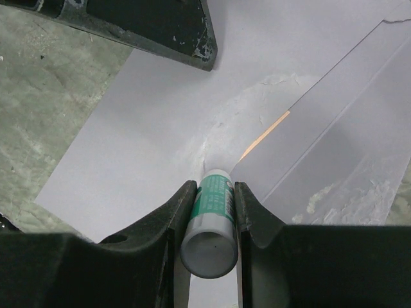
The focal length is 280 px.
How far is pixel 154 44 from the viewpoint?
4.13 inches

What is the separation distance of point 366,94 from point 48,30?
0.176 metres

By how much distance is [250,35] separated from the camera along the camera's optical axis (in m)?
0.144

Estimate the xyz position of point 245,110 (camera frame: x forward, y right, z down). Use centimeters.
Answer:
(15.4, 2.3, -2.4)

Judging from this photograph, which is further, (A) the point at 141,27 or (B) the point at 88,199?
(B) the point at 88,199

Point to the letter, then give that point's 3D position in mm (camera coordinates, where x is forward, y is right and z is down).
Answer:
(277,123), at (154, 40, -18)

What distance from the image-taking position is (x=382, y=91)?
145 millimetres

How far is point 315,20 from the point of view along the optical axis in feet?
0.454

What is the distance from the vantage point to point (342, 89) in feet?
0.480

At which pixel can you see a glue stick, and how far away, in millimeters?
(211, 219), 99 millimeters

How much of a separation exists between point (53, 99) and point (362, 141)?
7.01 inches

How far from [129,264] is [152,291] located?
0.019 meters

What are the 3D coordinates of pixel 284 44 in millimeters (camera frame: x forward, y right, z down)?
(143, 42, -58)

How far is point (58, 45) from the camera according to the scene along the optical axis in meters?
0.157

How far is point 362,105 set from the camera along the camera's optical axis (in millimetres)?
148

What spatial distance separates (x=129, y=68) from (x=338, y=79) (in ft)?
0.373

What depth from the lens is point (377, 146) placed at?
153mm

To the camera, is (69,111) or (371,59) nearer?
(371,59)
